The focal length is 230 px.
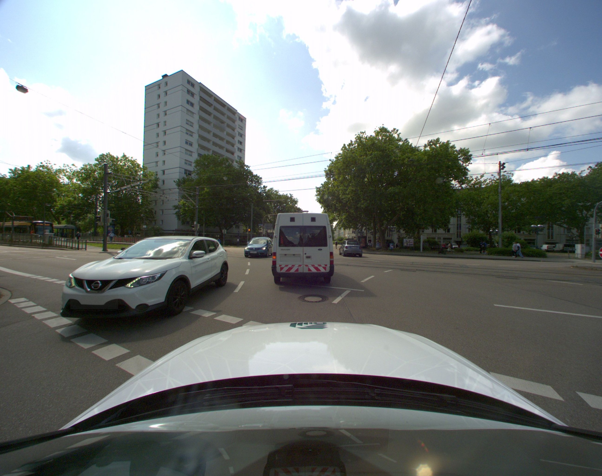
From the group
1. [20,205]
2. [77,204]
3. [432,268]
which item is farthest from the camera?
[20,205]

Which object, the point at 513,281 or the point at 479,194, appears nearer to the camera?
the point at 513,281

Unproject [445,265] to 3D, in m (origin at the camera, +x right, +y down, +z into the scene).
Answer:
(8.50, 1.70, 13.70)

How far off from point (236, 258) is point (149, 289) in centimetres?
1189

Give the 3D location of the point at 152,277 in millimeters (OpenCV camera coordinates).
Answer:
(-2858, 763, 4229)

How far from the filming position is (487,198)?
47319 mm

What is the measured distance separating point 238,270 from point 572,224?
77347 millimetres

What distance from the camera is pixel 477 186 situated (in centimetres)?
5476

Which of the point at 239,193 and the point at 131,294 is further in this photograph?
the point at 239,193

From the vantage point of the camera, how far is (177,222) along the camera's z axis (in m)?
59.8

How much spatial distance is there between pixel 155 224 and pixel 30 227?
29889mm

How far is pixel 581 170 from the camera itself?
44.3 metres

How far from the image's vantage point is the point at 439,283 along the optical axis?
7634mm

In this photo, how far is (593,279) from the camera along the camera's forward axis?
9.18 meters

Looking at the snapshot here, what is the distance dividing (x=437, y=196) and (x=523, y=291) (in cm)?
3179

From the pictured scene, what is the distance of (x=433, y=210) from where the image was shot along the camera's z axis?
29.1 m

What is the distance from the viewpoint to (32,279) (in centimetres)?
824

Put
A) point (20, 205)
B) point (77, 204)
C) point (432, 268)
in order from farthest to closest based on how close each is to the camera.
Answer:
1. point (20, 205)
2. point (77, 204)
3. point (432, 268)

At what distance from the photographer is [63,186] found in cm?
5837

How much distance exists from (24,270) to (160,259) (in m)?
11.2

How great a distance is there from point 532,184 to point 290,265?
65.4 m

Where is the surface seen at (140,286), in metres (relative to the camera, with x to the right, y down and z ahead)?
(-2.99, 0.89, 4.09)

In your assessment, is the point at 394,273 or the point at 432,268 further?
the point at 432,268
